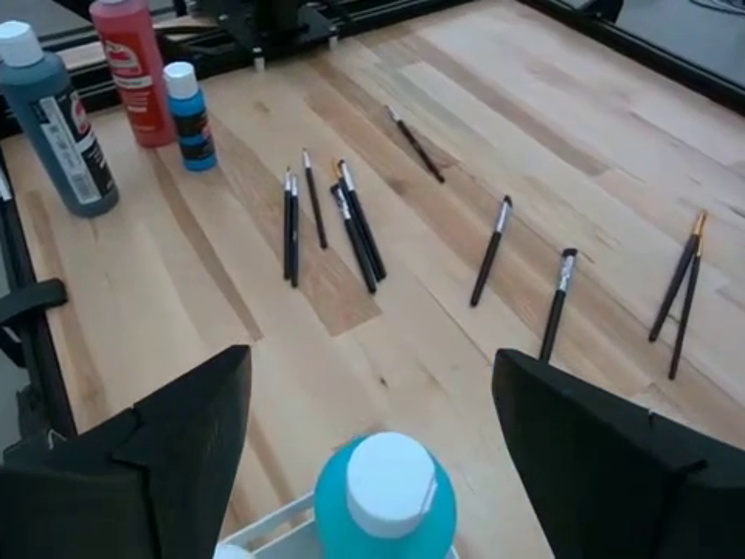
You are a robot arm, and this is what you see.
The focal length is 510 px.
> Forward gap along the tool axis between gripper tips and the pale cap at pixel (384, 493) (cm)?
2.2 cm
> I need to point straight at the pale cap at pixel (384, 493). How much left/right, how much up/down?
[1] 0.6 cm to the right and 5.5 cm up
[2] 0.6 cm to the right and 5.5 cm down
[2] 0.6 cm to the right and 5.5 cm down
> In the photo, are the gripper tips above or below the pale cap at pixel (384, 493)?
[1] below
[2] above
[2] above
